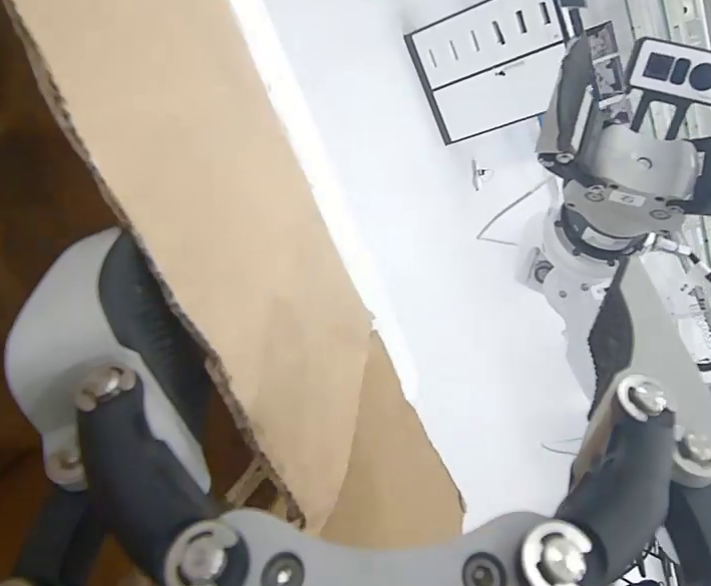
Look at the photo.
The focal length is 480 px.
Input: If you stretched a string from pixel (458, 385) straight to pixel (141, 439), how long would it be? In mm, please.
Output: 2479
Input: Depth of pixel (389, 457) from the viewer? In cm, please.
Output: 21.8
